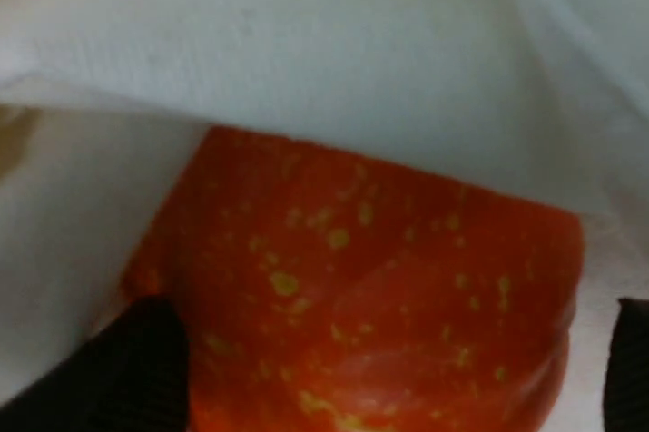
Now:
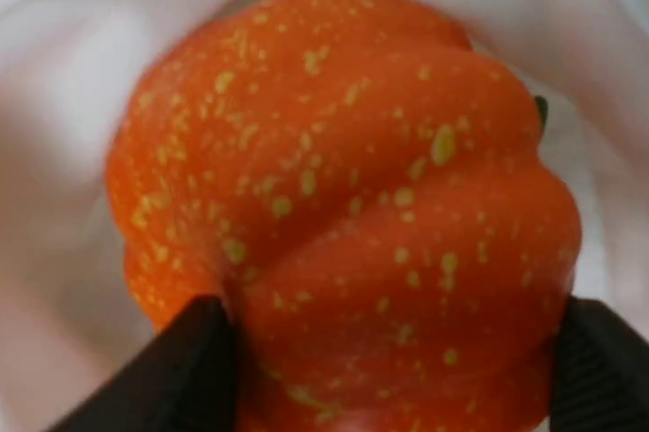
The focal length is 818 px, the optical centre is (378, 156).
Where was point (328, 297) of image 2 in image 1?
moved
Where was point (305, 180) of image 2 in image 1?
moved
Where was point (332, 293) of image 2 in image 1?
moved
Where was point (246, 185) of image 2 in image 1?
moved
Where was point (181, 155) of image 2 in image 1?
moved
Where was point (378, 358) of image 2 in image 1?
moved
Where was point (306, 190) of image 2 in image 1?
moved
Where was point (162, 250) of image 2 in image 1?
moved
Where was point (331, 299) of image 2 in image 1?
moved
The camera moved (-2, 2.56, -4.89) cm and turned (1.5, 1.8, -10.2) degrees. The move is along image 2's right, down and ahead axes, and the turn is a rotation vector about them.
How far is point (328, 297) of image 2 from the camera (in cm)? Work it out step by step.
Match in image 1: it moved, so can't triangulate
Depth ≈ 9.4 cm
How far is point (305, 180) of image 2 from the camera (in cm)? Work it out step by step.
Match in image 1: it moved, so can't triangulate
Depth ≈ 9.4 cm
